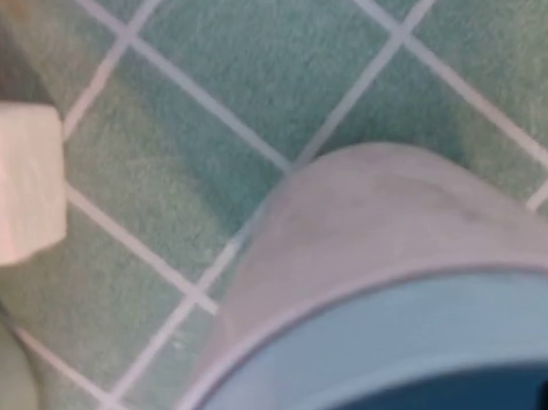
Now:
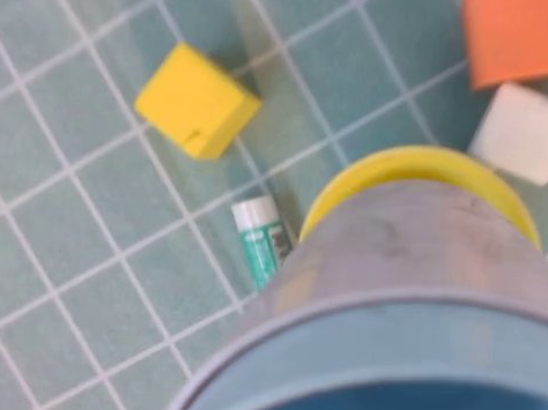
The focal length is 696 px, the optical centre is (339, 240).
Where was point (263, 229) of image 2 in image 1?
out of view
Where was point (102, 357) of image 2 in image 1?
out of view
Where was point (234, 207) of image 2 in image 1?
out of view
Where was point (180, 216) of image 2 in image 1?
out of view
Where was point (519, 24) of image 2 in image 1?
out of view
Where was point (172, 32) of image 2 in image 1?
out of view
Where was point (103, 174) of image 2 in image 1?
out of view
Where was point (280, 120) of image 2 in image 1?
out of view
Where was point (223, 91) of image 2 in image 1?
out of view
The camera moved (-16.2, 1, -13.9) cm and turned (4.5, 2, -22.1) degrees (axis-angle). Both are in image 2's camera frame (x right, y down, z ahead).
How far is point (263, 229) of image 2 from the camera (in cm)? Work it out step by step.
Match in image 1: out of view, so can't triangulate
Estimated depth ≈ 31.4 cm
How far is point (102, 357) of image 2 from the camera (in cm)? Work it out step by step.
Match in image 1: out of view, so can't triangulate
Estimated depth ≈ 34.6 cm
